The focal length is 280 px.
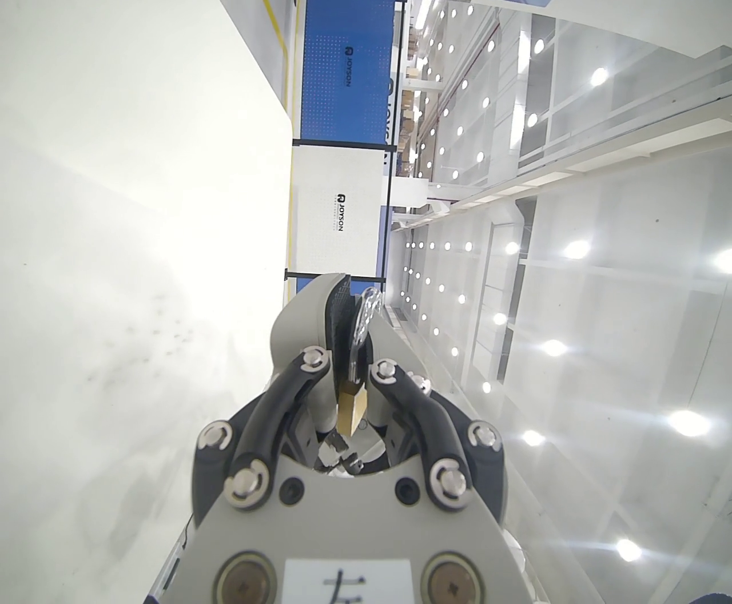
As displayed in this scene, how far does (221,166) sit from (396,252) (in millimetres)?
10353

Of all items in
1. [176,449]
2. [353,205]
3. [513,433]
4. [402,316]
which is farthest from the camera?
[402,316]

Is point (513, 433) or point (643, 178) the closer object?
point (643, 178)

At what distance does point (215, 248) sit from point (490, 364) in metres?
8.80

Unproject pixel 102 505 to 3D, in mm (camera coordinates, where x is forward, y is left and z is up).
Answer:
(186, 192, -153)

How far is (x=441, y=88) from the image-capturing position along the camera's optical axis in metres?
9.14

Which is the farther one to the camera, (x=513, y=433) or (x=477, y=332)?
(x=477, y=332)

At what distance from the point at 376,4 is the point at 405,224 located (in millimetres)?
7847

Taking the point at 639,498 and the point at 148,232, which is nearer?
the point at 148,232

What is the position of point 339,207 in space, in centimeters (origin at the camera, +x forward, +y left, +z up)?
(310.8, 19.1, 108.5)

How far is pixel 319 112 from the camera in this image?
2.87m

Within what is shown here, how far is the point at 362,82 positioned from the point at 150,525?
3.62 meters

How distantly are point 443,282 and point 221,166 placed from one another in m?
10.14

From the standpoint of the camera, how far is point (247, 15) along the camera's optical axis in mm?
1654

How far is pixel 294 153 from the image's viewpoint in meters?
2.97

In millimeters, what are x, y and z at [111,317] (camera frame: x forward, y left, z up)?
(185, 173, -10)

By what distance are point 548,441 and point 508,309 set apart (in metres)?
3.35

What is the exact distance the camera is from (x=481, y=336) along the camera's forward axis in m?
8.29

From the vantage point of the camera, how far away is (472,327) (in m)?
8.57

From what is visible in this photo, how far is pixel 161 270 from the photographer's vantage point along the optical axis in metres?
0.23

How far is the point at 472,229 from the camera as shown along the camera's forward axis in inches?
350.54

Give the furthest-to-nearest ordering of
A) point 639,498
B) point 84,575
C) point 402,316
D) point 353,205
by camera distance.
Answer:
point 402,316
point 639,498
point 353,205
point 84,575

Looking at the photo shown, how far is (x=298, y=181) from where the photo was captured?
3.05m
